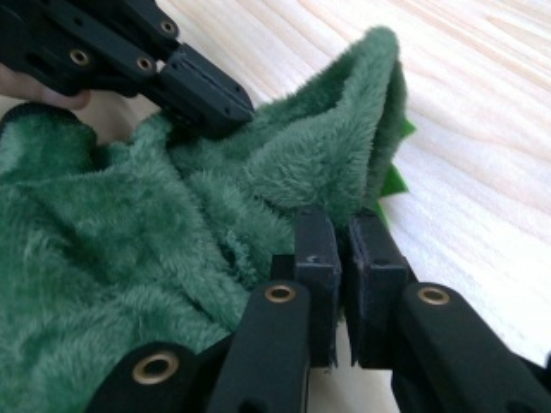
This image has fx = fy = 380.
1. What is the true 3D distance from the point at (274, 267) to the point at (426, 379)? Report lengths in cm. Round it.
~4 cm
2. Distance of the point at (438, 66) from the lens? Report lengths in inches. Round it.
~7 in
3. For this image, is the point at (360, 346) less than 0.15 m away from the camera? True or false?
true
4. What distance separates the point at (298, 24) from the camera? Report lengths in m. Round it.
~0.21 m
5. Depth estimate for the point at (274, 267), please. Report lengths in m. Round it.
~0.09 m
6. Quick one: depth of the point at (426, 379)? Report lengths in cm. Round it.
~6 cm
